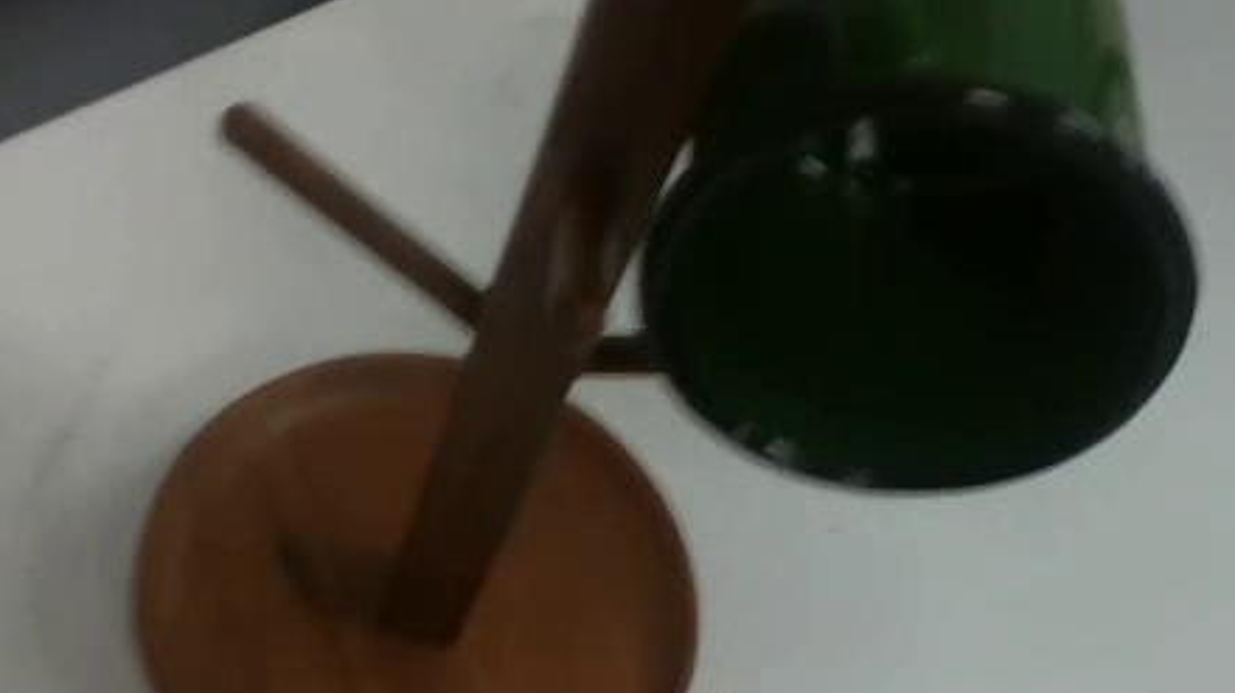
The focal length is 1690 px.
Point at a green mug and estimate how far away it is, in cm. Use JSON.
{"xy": [922, 276], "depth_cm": 32.9}
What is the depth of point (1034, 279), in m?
0.313
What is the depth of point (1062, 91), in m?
0.250
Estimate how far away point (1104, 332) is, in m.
0.292
